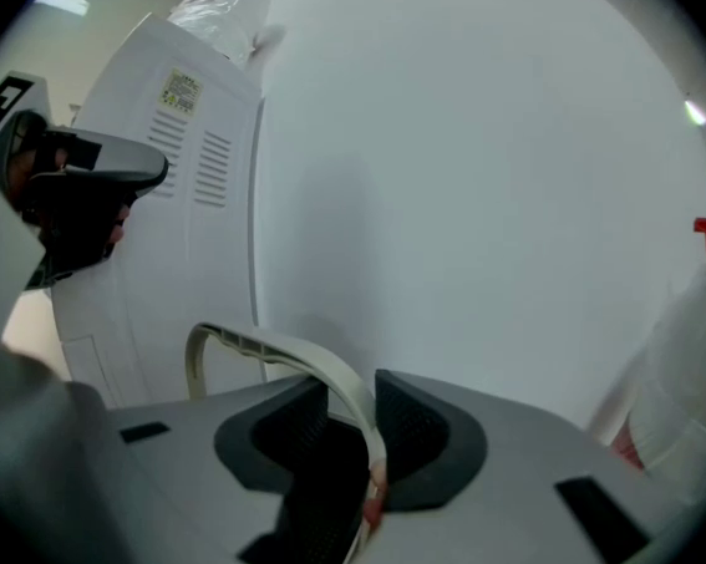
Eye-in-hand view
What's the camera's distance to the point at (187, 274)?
Around 19.7 cm.
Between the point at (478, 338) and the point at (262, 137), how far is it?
~46.3 cm
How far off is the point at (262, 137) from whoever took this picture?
27.2 cm from the camera.
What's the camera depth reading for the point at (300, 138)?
24.6 cm, roughly.
